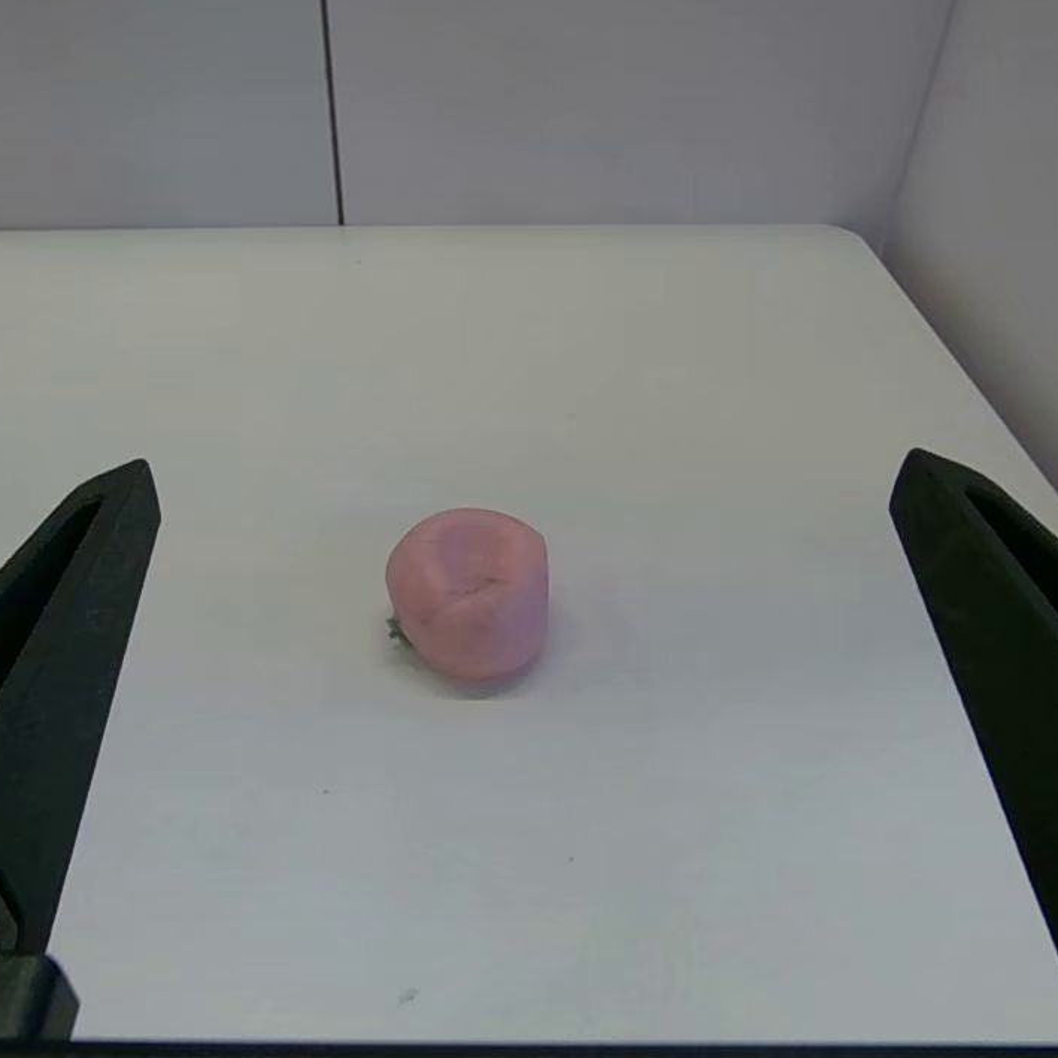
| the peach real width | 2.3 inches |
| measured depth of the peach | 13.9 inches |
